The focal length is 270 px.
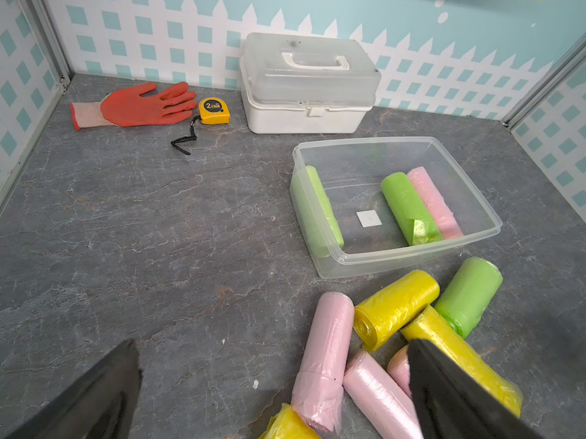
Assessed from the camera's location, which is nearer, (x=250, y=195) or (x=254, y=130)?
(x=250, y=195)

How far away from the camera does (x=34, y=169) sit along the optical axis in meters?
0.386

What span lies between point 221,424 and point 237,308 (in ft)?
0.382

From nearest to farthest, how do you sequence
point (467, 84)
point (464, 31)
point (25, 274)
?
point (25, 274) < point (464, 31) < point (467, 84)

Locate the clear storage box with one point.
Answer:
[397, 143]

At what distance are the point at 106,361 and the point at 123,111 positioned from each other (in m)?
0.529

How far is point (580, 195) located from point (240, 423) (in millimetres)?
926

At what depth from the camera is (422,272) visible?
1.375ft

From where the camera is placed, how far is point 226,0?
1.665ft

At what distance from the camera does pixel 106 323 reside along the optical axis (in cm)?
31.5

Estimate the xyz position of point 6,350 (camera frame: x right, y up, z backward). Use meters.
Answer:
(-0.312, -0.133, -0.276)

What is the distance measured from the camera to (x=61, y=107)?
0.461m

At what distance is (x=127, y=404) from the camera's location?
0.091 m

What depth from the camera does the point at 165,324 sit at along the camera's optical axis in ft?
1.088

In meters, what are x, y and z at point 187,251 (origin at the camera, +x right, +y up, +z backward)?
(-0.154, -0.043, -0.386)

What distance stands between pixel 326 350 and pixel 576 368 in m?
0.407

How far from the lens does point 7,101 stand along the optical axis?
16.11 inches

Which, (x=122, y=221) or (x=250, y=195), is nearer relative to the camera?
(x=122, y=221)
